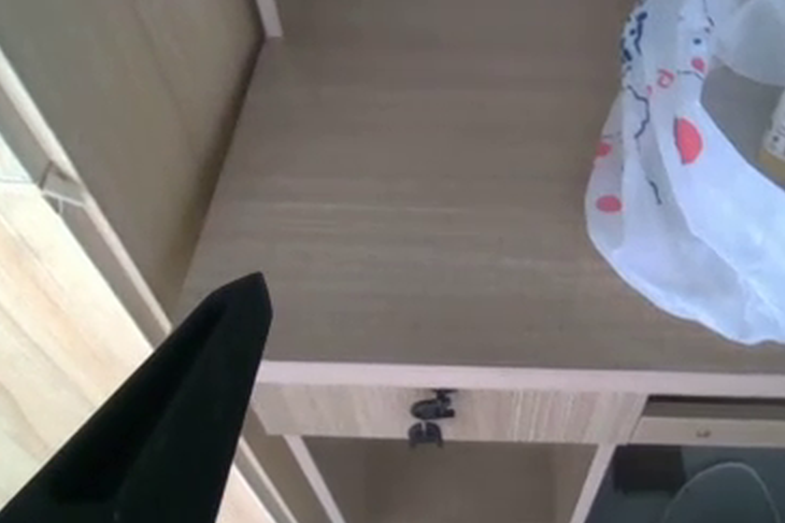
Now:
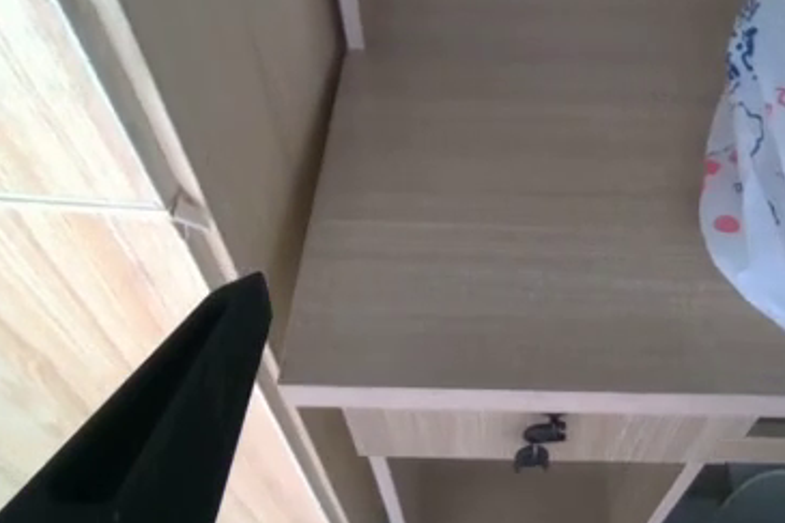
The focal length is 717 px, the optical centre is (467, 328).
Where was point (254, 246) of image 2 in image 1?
[148, 225]
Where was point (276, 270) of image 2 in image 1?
[175, 249]
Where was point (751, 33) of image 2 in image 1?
[642, 18]
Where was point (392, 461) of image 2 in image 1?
[308, 441]
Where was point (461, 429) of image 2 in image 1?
[358, 406]
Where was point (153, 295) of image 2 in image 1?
[43, 271]
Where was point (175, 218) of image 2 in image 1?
[45, 192]
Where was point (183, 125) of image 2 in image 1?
[47, 101]
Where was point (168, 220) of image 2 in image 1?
[39, 194]
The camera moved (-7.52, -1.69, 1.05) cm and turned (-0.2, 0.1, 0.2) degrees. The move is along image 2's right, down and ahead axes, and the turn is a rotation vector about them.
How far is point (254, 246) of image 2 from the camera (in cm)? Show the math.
Match in image 1: (148, 225)
Lens distortion: small
With the camera's turn undone = (148, 225) rotated by (0.2, -0.1, -0.2) degrees = (146, 223)
Shift in x = 146 − 254 = -108 px
Pixels from centre = 146 − 467 = -321 px
Depth = (focal length × move right − pixels from centre × move ahead) / shift = (717 × (-7.52) − (-321) × 1.05) / (-108) = (-5391.84 − (-337.05)) / (-108) = -5054.79 / (-108) = 46.8 cm
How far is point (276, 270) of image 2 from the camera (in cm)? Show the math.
Match in image 1: (175, 249)
Lens distortion: small
With the camera's turn undone = (175, 249) rotated by (0.2, -0.1, -0.2) degrees = (173, 247)
Shift in x = 173 − 276 = -103 px
Pixels from centre = 173 − 467 = -294 px
Depth = (focal length × move right − pixels from centre × move ahead) / shift = (717 × (-7.52) − (-294) × 1.05) / (-103) = (-5391.84 − (-308.7)) / (-103) = -5083.14 / (-103) = 49.4 cm
